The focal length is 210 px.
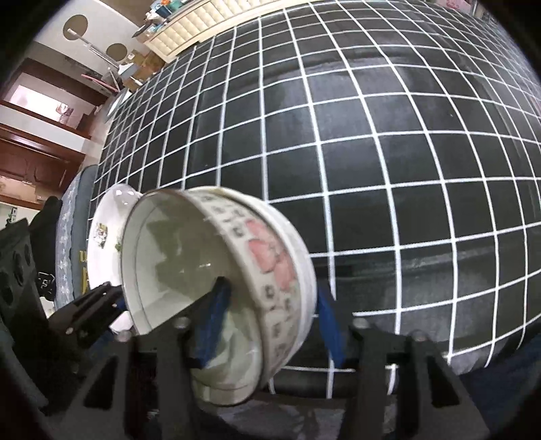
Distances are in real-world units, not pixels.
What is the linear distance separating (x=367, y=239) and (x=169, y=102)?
0.352 m

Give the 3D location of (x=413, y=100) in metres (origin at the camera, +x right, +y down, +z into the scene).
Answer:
(0.134, -0.122, 0.131)

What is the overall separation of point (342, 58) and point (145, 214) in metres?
0.246

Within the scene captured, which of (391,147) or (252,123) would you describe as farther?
(252,123)

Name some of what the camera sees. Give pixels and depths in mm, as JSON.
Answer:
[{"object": "checked cloth", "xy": [372, 135], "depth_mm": 146}]

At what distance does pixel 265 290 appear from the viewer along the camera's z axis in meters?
0.077

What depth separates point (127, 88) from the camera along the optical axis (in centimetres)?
100.4

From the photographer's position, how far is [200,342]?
69mm

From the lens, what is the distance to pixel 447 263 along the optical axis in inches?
4.37

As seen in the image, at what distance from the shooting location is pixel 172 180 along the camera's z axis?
8.90 inches

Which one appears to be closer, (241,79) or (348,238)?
(348,238)

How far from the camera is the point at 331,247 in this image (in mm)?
149

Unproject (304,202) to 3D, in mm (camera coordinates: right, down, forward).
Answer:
(26, -21, 162)

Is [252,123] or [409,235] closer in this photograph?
[409,235]

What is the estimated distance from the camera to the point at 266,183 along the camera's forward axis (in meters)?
0.176

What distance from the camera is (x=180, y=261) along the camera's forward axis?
131 mm

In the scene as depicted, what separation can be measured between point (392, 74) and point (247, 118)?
166 mm

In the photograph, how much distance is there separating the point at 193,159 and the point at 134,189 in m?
0.130
